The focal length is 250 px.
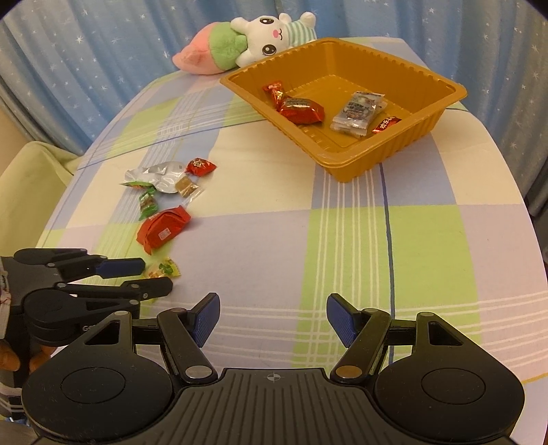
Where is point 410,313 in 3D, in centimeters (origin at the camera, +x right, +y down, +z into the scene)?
(10.4, 5.8, 17.0)

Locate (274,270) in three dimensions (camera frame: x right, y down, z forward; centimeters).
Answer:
(0.1, 2.9, 22.1)

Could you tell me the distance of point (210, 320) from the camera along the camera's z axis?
0.367ft

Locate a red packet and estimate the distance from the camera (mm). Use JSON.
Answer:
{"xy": [162, 227], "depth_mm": 261}

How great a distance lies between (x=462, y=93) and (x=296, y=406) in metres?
0.314

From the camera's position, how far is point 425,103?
25.0cm

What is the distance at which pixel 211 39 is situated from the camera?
0.422 meters

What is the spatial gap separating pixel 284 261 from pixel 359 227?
0.243 feet

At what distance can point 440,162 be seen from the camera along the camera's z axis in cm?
23.3

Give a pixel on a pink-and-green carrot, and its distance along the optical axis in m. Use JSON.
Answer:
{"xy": [242, 41], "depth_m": 0.437}

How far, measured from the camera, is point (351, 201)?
238 mm

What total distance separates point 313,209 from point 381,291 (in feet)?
0.335

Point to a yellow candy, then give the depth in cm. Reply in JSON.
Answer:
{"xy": [160, 270], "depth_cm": 23.8}

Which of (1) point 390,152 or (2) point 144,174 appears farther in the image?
(2) point 144,174

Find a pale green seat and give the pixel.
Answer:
(30,185)

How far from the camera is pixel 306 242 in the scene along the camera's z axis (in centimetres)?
22.7

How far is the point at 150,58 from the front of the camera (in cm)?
66.7

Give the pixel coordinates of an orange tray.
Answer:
[393,150]

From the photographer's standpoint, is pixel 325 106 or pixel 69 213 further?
pixel 69 213

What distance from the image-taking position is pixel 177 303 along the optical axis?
9.00 inches

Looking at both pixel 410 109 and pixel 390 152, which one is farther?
pixel 410 109

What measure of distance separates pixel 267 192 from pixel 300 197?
0.038 m
